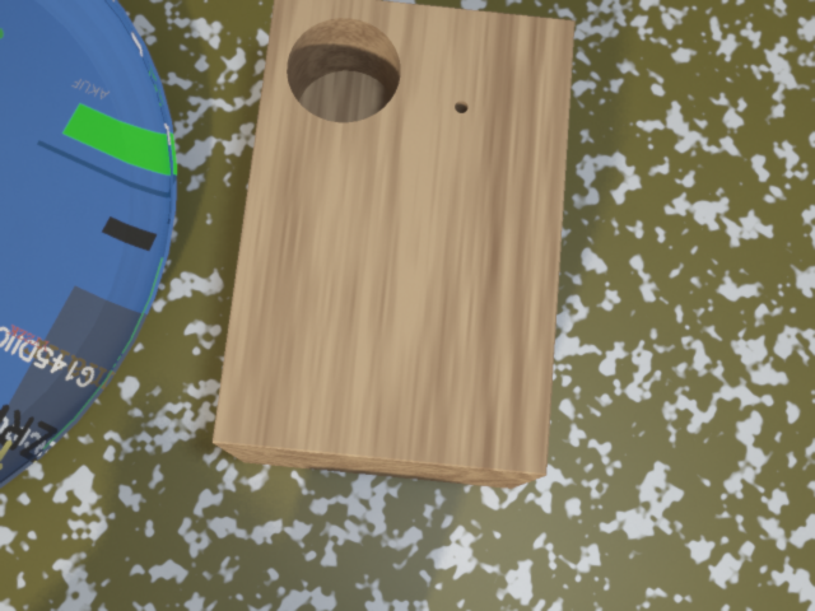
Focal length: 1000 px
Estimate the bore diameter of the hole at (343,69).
Roughly 36 millimeters
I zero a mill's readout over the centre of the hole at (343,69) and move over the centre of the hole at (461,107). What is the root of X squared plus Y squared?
Roughly 39 millimeters
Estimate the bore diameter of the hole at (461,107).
Roughly 4 millimeters
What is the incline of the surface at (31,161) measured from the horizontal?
Roughly 0 deg
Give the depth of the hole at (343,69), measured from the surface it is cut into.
Roughly 37 millimeters
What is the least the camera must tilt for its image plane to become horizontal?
Roughly 13 deg
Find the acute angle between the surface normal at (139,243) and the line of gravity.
Roughly 26 deg
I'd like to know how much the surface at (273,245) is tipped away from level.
Roughly 0 deg
